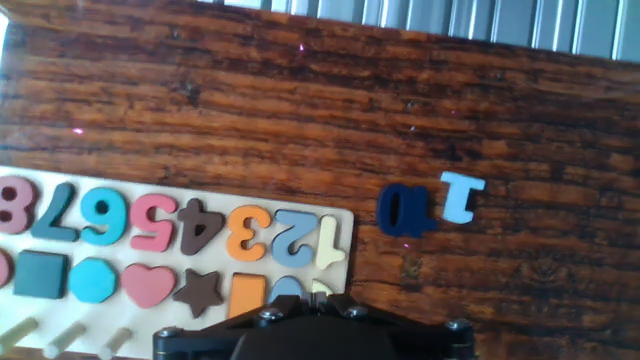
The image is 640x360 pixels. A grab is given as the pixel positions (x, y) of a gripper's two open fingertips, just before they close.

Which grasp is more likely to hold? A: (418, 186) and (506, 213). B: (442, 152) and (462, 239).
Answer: B

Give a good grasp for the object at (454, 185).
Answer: [[454, 154], [459, 238]]

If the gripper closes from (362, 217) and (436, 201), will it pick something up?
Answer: Yes

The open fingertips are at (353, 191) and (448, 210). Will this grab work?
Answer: No

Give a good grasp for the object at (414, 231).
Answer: [[389, 248], [419, 172]]

